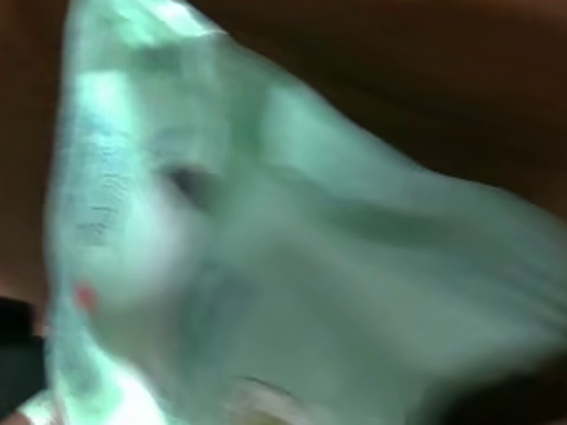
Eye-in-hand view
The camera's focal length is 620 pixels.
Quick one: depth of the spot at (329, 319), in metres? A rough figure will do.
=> Around 0.10 metres.
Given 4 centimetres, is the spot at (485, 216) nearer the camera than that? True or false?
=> False.
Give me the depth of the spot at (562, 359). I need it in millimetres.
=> Looks like 89 millimetres.
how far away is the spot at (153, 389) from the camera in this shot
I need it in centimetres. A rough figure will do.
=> I'd estimate 11 centimetres.
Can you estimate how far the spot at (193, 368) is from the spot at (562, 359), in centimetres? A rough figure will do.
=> Straight line: 6 centimetres.
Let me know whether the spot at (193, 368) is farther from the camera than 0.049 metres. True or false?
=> True.
